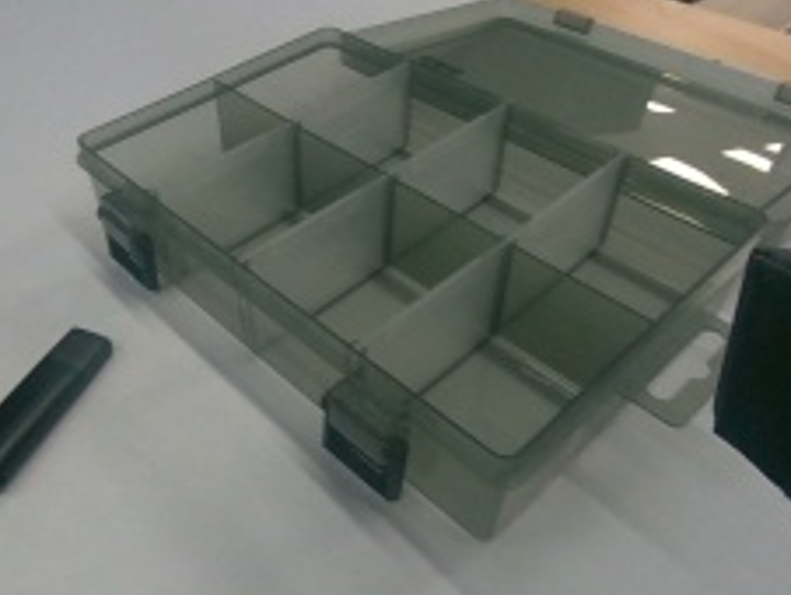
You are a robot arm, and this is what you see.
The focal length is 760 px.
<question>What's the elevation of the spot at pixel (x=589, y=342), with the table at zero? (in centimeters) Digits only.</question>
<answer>2.2</answer>
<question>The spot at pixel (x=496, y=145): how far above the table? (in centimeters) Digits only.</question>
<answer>2.5</answer>
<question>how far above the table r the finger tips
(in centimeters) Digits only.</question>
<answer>10.4</answer>
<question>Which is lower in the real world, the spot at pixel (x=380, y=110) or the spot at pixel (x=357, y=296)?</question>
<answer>spot at pixel (x=357, y=296)</answer>
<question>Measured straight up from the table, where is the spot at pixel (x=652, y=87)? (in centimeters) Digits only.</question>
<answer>0.0</answer>
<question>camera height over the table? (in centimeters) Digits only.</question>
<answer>18.7</answer>
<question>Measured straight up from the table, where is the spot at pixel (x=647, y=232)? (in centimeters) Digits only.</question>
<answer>1.8</answer>
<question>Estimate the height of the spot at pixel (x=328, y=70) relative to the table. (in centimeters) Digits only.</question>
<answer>2.7</answer>
